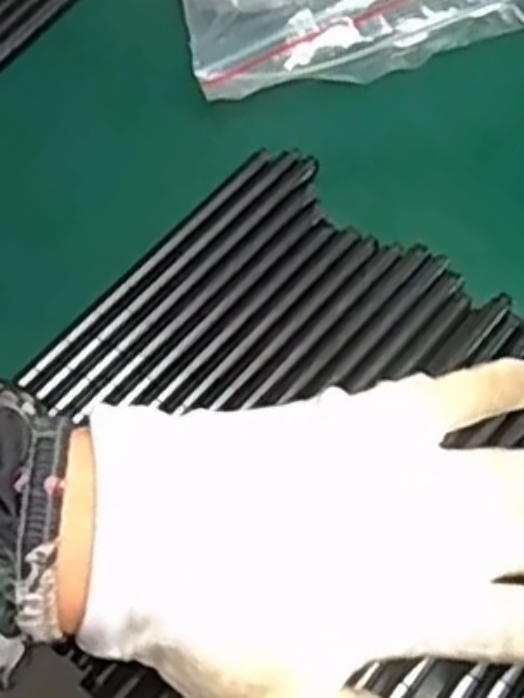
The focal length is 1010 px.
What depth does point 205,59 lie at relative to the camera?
381 millimetres

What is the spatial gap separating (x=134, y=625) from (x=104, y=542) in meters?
0.024

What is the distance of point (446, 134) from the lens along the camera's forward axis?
37.8cm

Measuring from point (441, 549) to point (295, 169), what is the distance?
0.514 ft

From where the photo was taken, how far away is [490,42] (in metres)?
0.390

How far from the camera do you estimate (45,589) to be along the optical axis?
24.6 cm

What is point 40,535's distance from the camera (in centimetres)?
24.7

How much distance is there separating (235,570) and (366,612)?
36mm

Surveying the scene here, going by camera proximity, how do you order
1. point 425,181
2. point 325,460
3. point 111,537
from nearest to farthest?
point 111,537 → point 325,460 → point 425,181

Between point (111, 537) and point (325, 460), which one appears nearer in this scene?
point (111, 537)

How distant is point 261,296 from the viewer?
13.57 inches

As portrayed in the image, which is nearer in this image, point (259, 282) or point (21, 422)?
point (21, 422)

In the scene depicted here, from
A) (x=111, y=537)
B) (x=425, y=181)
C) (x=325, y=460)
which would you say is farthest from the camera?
(x=425, y=181)

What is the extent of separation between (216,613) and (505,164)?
8.05 inches

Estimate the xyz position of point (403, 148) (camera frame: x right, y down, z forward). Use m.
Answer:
(0.053, -0.075, 0.375)

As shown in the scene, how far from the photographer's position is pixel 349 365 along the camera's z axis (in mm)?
328

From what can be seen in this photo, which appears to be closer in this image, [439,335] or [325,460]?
[325,460]

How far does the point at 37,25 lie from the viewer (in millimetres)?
425

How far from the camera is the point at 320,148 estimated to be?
1.230 feet

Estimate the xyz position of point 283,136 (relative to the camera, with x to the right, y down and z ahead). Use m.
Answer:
(0.008, -0.079, 0.375)

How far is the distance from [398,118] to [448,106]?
2.0 centimetres

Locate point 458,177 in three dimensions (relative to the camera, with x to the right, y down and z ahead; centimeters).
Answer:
(7.3, -6.3, 36.8)

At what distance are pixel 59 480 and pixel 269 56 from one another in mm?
191
